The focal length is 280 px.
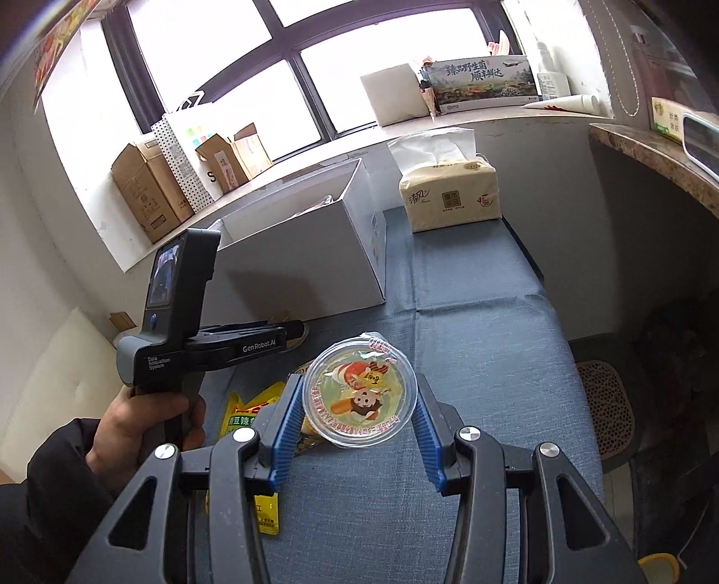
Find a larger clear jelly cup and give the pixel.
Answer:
(360, 391)

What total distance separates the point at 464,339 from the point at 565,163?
43.6cm

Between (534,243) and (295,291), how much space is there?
479 millimetres

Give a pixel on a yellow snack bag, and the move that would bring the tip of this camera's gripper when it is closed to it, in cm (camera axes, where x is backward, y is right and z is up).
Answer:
[245,416], offset (-7.5, -9.1, -5.0)

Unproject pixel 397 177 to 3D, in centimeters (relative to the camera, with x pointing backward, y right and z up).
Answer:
(-44.7, 7.8, 23.7)

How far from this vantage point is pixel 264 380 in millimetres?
271

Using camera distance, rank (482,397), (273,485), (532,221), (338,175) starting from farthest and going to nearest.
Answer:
(532,221)
(338,175)
(482,397)
(273,485)

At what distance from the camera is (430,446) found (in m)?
0.08

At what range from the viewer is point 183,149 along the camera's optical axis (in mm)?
677

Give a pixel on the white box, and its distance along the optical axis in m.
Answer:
(306, 265), 0.267 m

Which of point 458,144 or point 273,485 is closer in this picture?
point 273,485

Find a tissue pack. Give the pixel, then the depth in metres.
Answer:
(450,198), 0.331 metres

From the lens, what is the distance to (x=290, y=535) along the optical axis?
0.14 meters

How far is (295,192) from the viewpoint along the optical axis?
16.24 inches

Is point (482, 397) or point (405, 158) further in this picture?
point (405, 158)

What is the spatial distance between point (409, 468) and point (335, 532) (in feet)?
0.22

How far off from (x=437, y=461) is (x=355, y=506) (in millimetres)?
118

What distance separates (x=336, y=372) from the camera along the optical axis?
112 millimetres

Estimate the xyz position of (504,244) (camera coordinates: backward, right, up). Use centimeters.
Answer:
(-29.2, 18.1, 8.0)

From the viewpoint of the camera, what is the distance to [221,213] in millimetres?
552

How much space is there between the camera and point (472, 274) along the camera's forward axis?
0.27m
